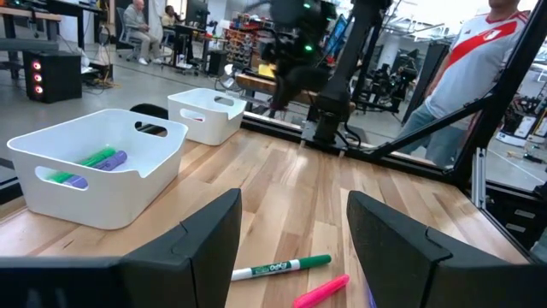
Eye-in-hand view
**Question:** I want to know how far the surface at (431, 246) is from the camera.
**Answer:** The camera is 6.5 centimeters from the surface at (431, 246).

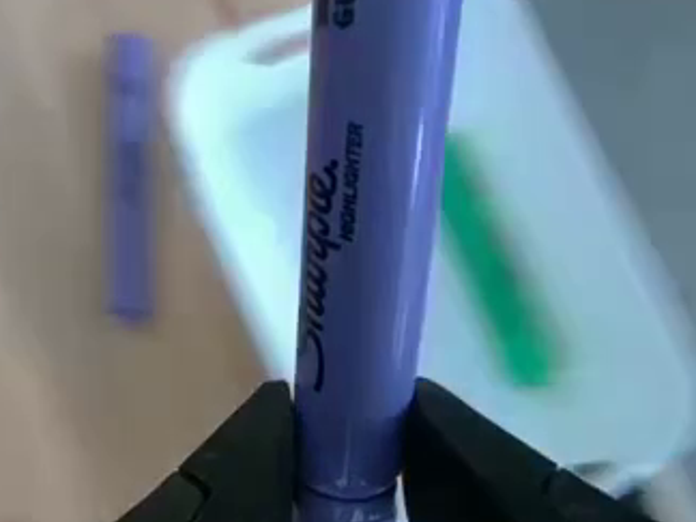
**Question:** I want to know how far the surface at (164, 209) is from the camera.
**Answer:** The camera is 29.0 centimeters from the surface at (164, 209).

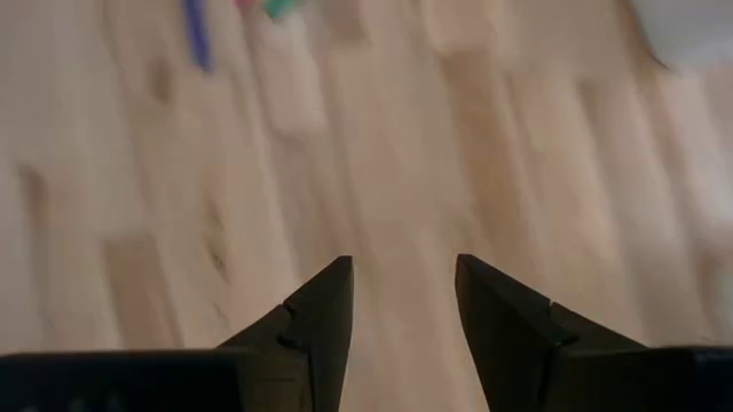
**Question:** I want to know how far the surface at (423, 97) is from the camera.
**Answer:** The camera is 26.3 centimeters from the surface at (423, 97).

